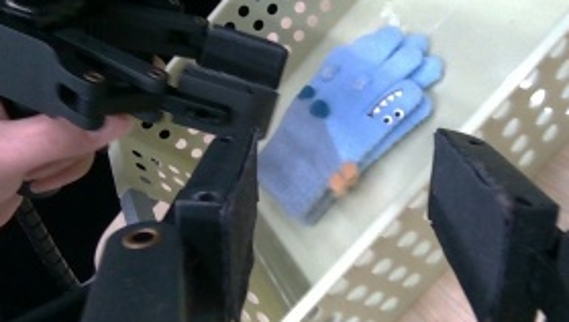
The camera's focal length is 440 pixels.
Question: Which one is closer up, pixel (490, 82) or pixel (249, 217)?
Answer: pixel (249, 217)

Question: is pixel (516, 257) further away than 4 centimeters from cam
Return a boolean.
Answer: true

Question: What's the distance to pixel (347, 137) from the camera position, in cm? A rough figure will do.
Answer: 26 centimeters

